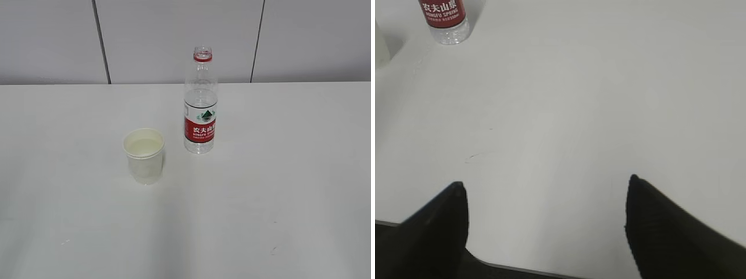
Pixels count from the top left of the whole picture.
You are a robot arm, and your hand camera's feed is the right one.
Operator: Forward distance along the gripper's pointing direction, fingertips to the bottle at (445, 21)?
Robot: approx. 41 cm
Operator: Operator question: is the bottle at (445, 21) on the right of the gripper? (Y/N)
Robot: N
